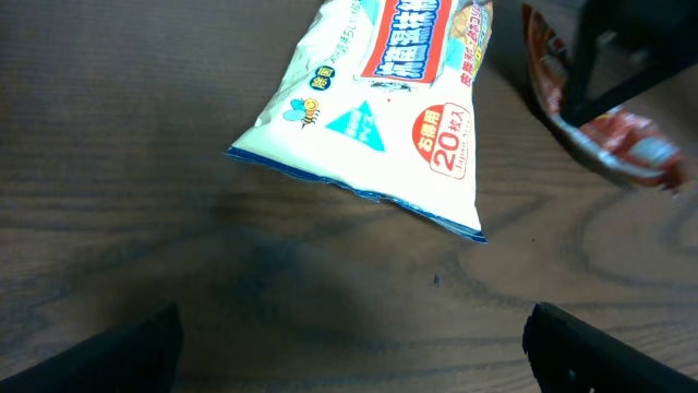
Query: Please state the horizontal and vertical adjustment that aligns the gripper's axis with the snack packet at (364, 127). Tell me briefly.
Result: Move the gripper 0.8cm to the right and 2.4cm up.
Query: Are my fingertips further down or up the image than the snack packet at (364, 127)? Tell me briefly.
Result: The fingertips are further down in the image.
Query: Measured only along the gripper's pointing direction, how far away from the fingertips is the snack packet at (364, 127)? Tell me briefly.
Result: About 10.9cm, forward only.
